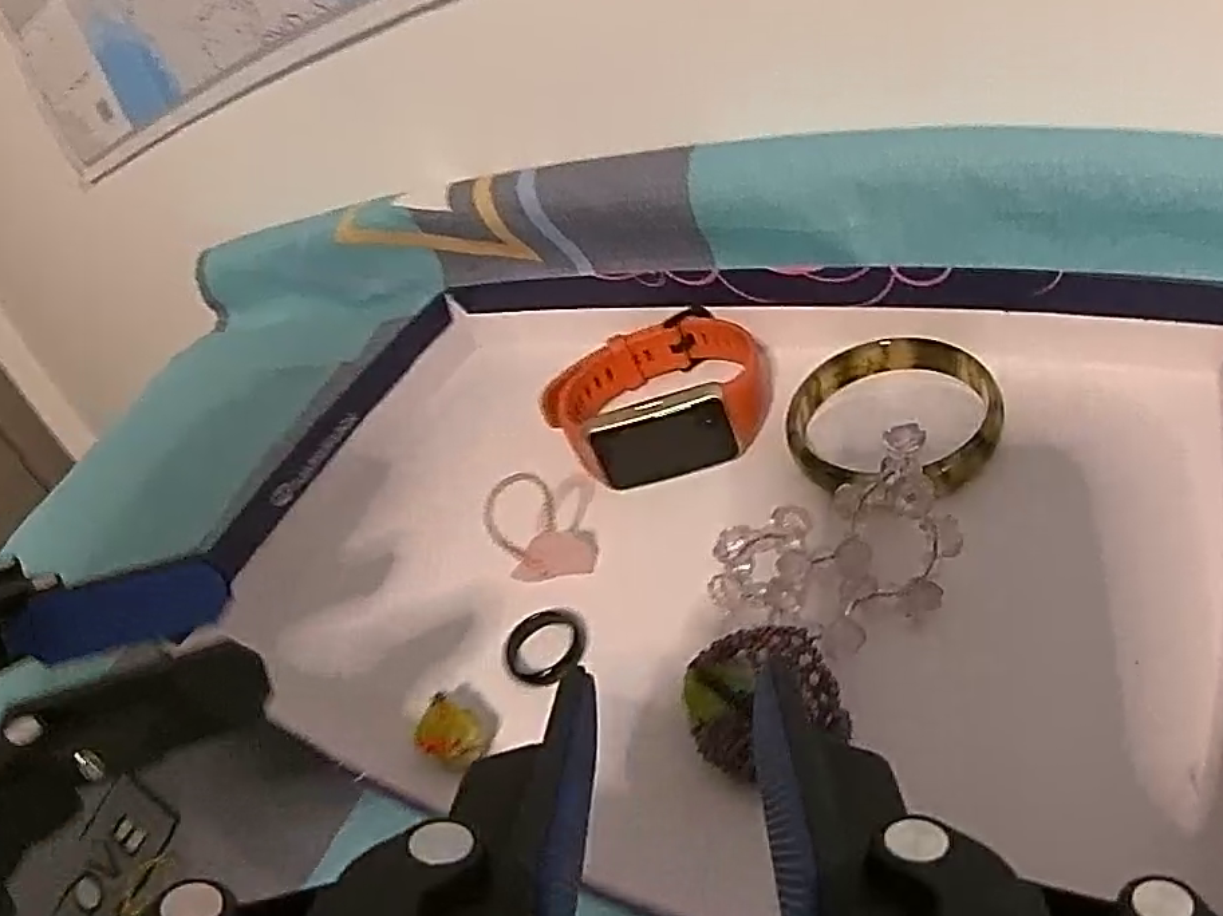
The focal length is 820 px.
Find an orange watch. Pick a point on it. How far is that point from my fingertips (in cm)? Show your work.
Where the fingertips would meet: pixel (674, 713), depth ~ 12.9 cm
Orange watch: pixel (697, 427), depth ~ 23.1 cm
Ahead = object depth - fingertip depth = 23.1 - 12.9 = 10.2 cm
Right of the fingertips ~ 0.7 cm
Down from the fingertips ~ -5.3 cm
Total distance = sqrt(ahead**2 + right**2 + down**2) = sqrt(10.2**2 + 0.7**2 + (-5.3)**2) = 11.5 cm
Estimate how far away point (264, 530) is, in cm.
26.5
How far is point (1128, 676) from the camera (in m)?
0.15
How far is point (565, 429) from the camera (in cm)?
25.2
